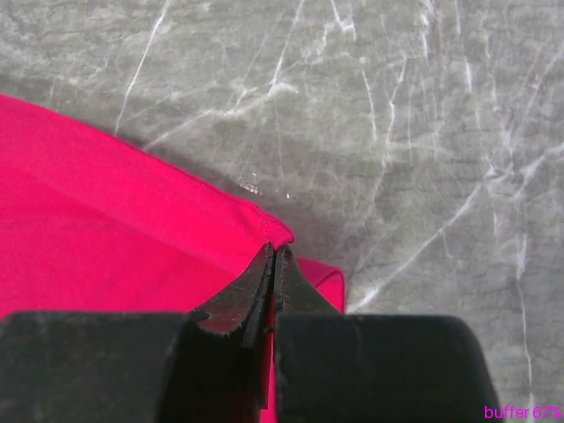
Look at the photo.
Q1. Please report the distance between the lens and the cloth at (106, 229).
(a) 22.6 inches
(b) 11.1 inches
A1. b

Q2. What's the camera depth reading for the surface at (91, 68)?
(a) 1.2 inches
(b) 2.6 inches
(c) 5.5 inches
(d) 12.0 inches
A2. d

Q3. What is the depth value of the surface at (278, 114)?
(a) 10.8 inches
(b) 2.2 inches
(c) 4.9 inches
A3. a

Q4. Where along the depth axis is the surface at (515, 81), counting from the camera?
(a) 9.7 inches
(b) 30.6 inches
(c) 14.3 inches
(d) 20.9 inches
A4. a

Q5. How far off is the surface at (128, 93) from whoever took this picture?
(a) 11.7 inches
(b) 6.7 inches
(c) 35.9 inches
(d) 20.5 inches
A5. a

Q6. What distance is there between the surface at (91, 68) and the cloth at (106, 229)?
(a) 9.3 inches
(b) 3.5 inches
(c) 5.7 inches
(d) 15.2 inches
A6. c

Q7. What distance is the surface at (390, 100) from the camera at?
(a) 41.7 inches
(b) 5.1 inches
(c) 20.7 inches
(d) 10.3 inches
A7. d

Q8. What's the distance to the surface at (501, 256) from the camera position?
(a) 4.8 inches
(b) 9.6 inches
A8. b

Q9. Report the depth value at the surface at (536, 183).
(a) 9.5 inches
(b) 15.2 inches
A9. a

